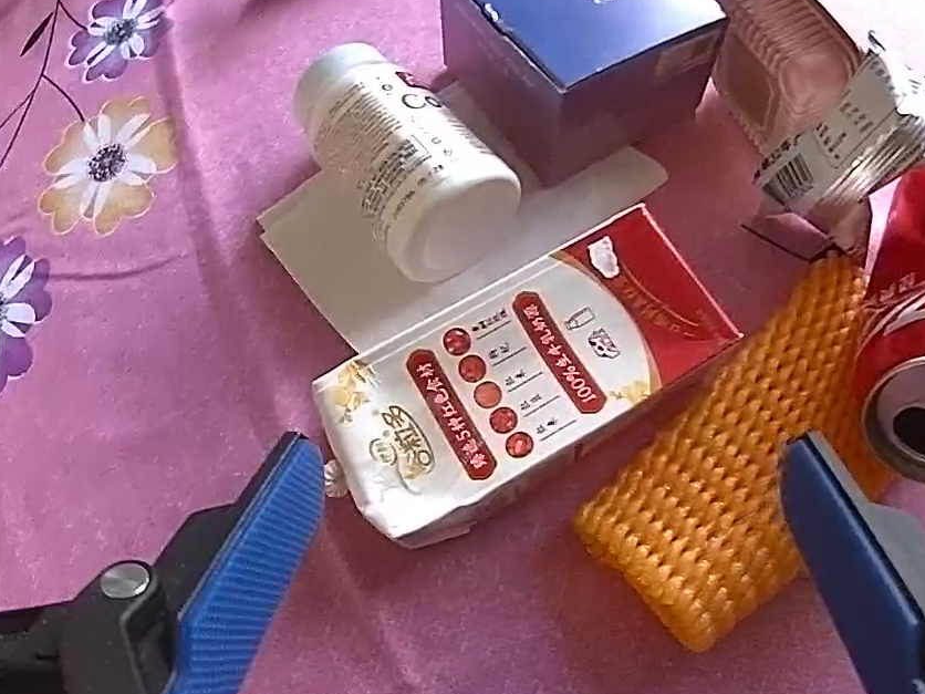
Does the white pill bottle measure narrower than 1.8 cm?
No
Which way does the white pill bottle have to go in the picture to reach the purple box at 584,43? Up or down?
Up
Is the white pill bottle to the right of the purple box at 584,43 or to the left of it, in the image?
Left
